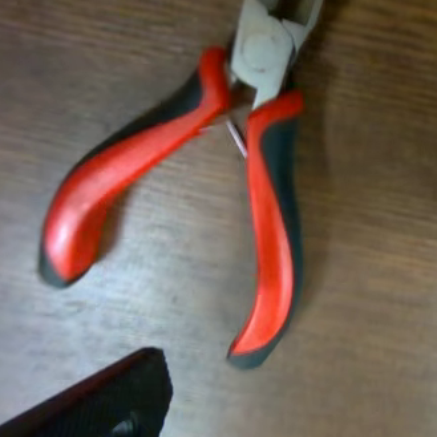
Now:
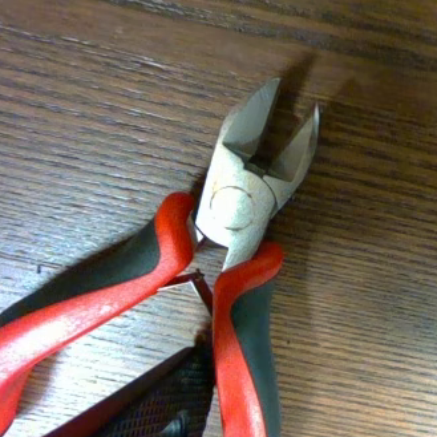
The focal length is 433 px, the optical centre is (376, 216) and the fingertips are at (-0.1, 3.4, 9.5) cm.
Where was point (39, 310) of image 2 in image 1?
[113, 146]
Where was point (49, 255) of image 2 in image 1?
[114, 115]
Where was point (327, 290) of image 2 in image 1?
[341, 141]
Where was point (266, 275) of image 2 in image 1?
[289, 112]
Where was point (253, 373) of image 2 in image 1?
[279, 199]
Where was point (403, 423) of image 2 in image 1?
[409, 266]
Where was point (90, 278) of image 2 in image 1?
[150, 119]
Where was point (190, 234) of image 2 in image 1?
[226, 78]
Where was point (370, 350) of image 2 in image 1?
[378, 197]
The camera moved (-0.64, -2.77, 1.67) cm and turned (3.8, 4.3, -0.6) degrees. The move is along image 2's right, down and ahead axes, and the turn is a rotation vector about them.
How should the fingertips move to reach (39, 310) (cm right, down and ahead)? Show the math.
Same point in image 1: (113, 146)
Lens distortion: small
Corrected for the turn = (113, 146) rotated by (-3.8, -4.3, 0.6) degrees = (70, 169)
Parallax in y = 169 - 310 = -141 px
Pixels from centre = 169 - 216 = -47 px
Depth = (focal length * move down - pixels from centre * move ahead) / parallax = (433 * (-2.77) - (-47) * 1.67) / (-141) = (-1199.41 - (-78.49)) / (-141) = -1120.92 / (-141) = 7.9 cm
Right of the camera = (x - centre x) * depth / focal length = (39 - 376) * 7.9 / 433 = -6.1 cm
Down from the camera = (y - centre y) * depth / focal length = (310 - 216) * 7.9 / 433 = 1.7 cm
Offset = (right, down, depth) - fingertips = (-6.1, 1.7, 7.9) - (-0.1, 3.4, 9.5) = (-6.0, -1.7, -1.6) cm
Between the fingers? no
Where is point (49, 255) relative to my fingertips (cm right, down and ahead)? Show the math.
Same point in image 1: (114, 115)
Lens distortion: small
Corrected for the turn = (114, 115) rotated by (-3.8, -4.3, 0.6) degrees = (72, 138)
Parallax in y = 138 - 255 = -117 px
Pixels from centre = 138 - 216 = -78 px
Depth = (focal length * move down - pixels from centre * move ahead) / parallax = (433 * (-2.77) - (-78) * 1.67) / (-117) = (-1199.41 - (-130.26)) / (-117) = -1069.15 / (-117) = 9.1 cm
Right of the camera = (x - centre x) * depth / focal length = (49 - 376) * 9.1 / 433 = -6.9 cm
Down from the camera = (y - centre y) * depth / focal length = (255 - 216) * 9.1 / 433 = 0.8 cm
Offset = (right, down, depth) - fingertips = (-6.9, 0.8, 9.1) - (-0.1, 3.4, 9.5) = (-6.8, -2.6, -0.4) cm
Between the fingers? no
